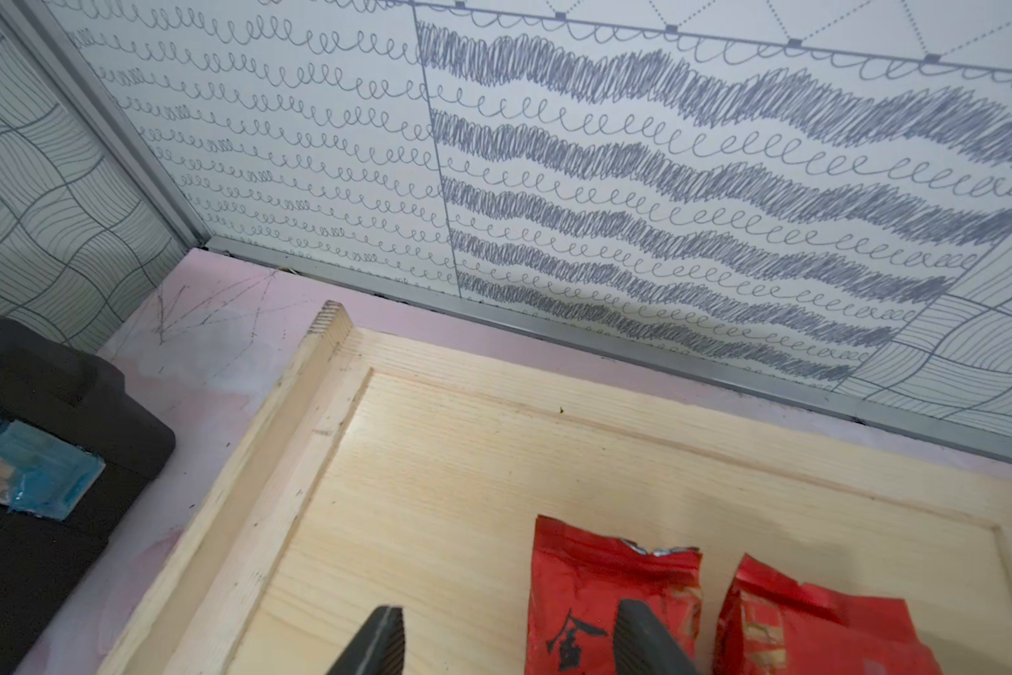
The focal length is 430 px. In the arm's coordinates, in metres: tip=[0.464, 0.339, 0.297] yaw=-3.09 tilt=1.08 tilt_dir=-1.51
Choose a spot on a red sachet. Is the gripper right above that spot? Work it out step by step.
Red sachet: pixel (826, 672)
Going straight down, the gripper lands at: (510, 653)
Gap right in the image: about 0.087 m
Gap up in the image: about -0.005 m
Image right, in the arm's axes = (cos(yaw), sin(yaw)) = (cos(-3.09), sin(-3.09)) = (-0.999, -0.052)
Image up, in the arm's axes = (-sin(yaw), cos(yaw)) = (0.052, -0.999)
Move = gap right * image right + gap up * image up = 0.087 * (-0.999, -0.052) + (-0.005) * (0.052, -0.999) = (-0.087, 0.000) m
New position = tip + move = (0.464, 0.339) + (-0.087, 0.000) = (0.377, 0.339) m
Length of the move = sqrt((-0.087)^2 + 0.000^2) = 0.087 m
Lined up (within 0.02 m)? 0.087 >= 0.02, so no
